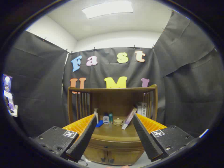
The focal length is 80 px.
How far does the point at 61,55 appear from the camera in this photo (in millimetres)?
1160

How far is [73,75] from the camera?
1.235 m

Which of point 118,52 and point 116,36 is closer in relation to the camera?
point 118,52

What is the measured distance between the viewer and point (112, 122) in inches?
26.39

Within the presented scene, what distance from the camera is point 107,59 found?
1268 millimetres

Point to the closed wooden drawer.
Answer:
(114, 145)

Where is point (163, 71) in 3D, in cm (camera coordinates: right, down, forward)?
(77.4, -22.6, 93.1)

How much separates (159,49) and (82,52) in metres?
1.517

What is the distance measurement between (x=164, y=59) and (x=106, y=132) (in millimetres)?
1268

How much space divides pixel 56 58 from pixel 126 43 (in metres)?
1.604

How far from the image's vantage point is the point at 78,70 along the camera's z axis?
4.109 ft

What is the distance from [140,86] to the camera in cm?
104.1

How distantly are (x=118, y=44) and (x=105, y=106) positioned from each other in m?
1.612

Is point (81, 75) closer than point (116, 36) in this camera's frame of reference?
Yes

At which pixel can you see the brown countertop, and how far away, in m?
(114, 133), 0.455 m

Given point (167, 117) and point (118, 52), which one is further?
point (118, 52)

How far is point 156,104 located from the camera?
0.322 meters

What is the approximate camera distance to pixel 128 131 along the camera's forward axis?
47.2 cm

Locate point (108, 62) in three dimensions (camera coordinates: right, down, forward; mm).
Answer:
(-59, -422, 1236)
